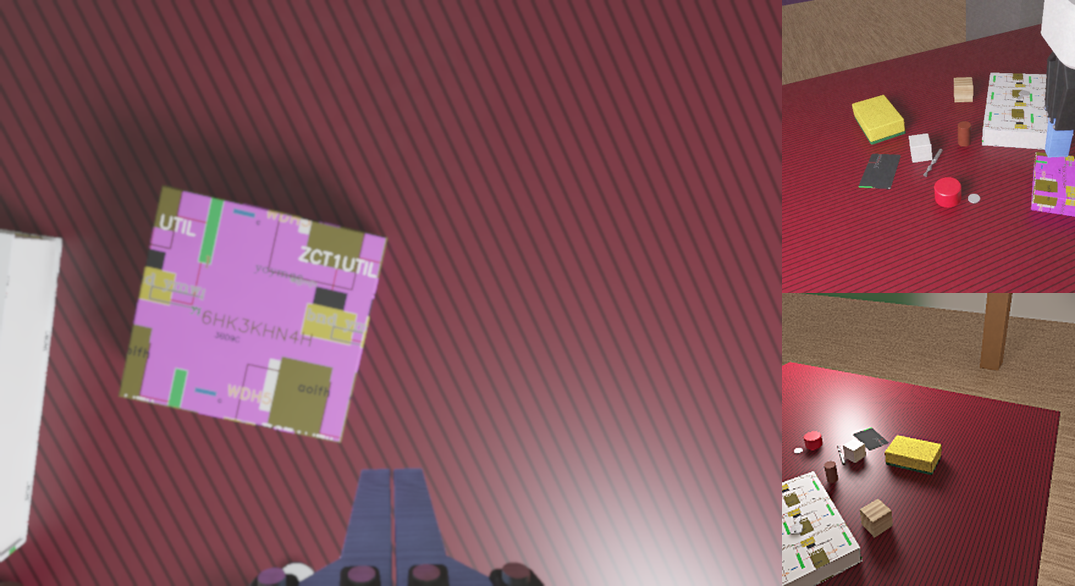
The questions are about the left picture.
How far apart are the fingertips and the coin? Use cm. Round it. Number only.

15

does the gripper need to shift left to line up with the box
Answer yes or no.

yes

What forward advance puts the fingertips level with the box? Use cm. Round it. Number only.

9

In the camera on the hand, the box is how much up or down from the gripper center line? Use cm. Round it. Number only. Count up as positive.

4

